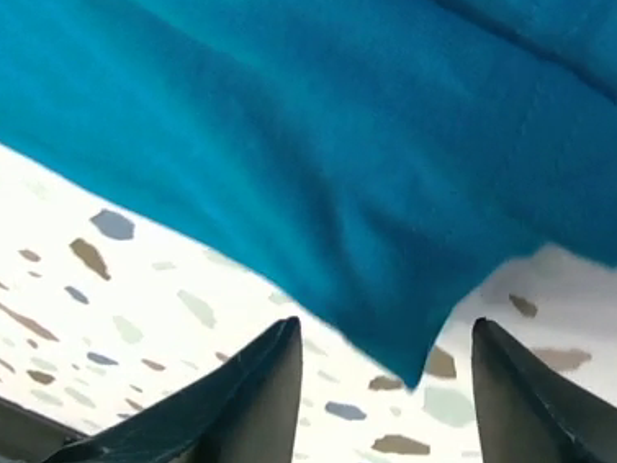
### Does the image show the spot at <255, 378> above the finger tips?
no

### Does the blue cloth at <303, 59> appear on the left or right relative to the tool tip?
left

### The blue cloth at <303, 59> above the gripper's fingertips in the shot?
yes

